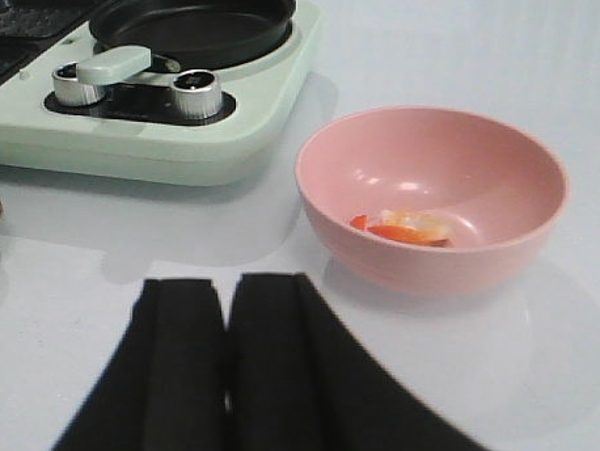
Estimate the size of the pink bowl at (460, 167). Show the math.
Actual span: about 12.1 cm
Opposite edges: (304, 201), (565, 201)
Span in the image = 565 - 304 = 261 px
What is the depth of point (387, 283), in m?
0.31
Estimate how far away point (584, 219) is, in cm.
38.0
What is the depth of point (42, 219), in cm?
42.5
